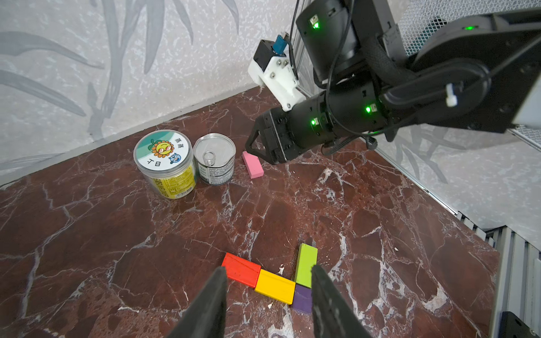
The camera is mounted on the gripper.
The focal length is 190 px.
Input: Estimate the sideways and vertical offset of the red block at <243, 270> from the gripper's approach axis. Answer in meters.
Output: 0.040 m left and 0.179 m down
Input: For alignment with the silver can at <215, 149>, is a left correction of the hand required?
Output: yes
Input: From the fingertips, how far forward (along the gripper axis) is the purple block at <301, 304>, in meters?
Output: 0.106 m
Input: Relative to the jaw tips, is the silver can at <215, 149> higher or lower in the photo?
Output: higher
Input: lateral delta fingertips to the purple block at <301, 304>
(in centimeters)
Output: 5.0 cm right
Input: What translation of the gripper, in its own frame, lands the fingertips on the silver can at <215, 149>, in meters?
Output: 0.100 m left, 0.042 m down and 0.267 m forward
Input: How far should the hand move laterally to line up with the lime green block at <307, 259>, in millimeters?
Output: 66 mm right
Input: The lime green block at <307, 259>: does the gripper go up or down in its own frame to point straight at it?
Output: down
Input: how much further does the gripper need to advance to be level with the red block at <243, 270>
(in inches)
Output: 5.3 in
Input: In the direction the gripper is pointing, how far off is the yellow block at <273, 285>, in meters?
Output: 0.123 m
